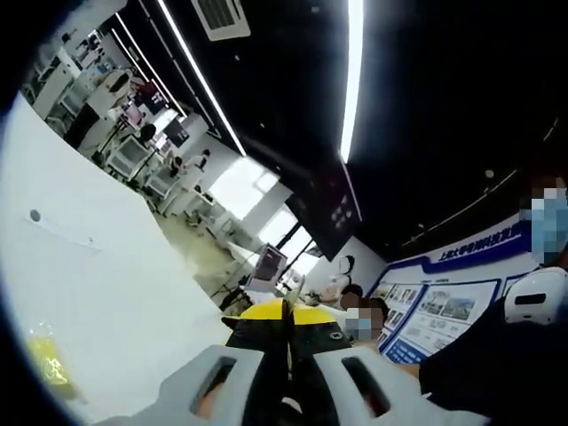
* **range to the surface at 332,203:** 2.9ft.
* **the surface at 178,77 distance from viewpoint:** 12.7ft.
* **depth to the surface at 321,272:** 14.0ft.
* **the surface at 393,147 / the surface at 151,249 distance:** 8.4ft.
